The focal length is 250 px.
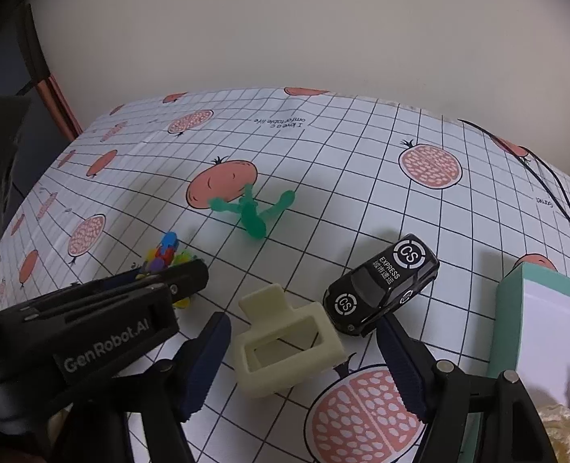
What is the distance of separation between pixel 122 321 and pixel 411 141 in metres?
0.271

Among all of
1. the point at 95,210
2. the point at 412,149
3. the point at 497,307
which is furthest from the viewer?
the point at 95,210

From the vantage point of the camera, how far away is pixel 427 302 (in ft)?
0.425

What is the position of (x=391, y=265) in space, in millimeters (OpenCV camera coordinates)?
(55, 17, 119)

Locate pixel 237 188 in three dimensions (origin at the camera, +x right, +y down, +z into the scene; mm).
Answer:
(-42, -38, 215)

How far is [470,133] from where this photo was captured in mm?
224

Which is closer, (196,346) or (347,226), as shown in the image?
(196,346)

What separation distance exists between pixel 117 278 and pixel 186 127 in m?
0.259

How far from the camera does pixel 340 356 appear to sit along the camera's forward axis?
0.342ft

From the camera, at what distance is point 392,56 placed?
10.11 inches

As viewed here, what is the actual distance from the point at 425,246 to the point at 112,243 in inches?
10.43

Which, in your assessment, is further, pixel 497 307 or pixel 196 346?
pixel 497 307

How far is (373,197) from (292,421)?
0.543 feet

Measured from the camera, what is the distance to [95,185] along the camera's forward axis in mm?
289

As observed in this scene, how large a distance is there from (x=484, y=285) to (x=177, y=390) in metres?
0.183

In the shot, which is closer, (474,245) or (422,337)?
(422,337)

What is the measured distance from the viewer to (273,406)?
110 mm

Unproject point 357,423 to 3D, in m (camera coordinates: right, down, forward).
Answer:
(0.036, 0.100, 0.097)

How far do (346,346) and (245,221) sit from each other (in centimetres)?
10.9

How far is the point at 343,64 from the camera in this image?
0.991 feet

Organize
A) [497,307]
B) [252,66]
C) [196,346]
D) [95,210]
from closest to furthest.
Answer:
[196,346] → [497,307] → [95,210] → [252,66]

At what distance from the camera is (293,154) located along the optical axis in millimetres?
231

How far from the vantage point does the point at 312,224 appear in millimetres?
178
